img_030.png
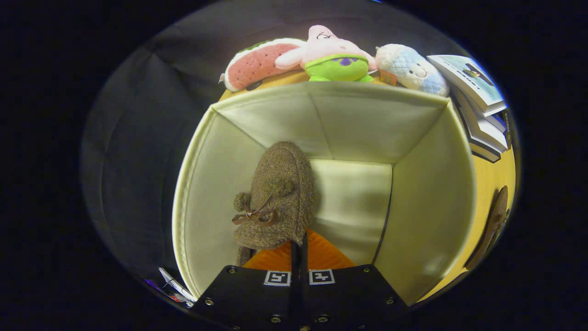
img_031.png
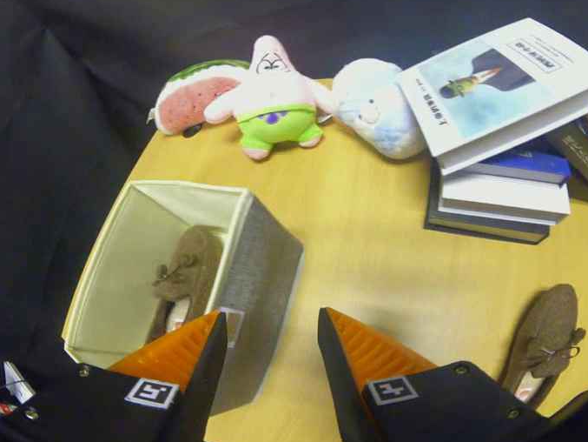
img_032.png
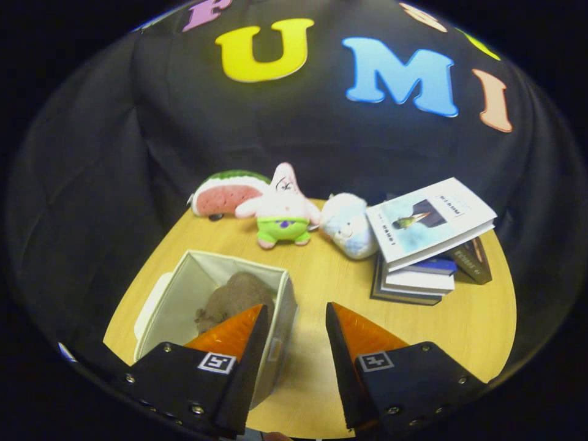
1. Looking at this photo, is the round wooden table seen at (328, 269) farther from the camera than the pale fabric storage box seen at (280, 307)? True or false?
true
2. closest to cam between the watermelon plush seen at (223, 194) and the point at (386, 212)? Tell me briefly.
Going with the point at (386, 212).
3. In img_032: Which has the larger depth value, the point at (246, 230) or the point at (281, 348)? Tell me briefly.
The point at (246, 230), it's more distant.
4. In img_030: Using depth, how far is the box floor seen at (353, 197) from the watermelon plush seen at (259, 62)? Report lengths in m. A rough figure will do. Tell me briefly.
That's roughly 0.40 m.
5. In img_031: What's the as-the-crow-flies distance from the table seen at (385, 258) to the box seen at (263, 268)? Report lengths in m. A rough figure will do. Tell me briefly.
roughly 0.16 m
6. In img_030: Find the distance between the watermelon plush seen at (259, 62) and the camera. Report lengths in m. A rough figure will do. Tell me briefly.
About 0.27 m.
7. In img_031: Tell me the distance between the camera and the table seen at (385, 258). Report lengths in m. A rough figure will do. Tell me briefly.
Somewhere near 0.35 m.
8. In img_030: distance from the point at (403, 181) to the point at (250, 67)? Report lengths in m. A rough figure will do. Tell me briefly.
Roughly 0.43 m.
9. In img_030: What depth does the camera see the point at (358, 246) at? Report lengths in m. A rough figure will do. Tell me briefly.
It's 0.19 m away.
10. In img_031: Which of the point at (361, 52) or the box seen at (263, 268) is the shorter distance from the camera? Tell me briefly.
Looks like the box seen at (263, 268).
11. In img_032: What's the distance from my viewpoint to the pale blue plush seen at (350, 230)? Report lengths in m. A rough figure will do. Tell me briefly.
It's 0.44 m away.
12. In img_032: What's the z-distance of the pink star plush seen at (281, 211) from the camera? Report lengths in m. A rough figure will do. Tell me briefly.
That's 0.48 m.
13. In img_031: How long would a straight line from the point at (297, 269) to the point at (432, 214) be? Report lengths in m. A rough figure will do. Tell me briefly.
Approximately 0.19 m.
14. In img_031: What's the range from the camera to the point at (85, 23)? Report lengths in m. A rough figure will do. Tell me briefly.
I'd estimate 0.46 m.
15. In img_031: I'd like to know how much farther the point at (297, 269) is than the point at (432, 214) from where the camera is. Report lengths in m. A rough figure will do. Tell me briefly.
Close to 0.06 m.
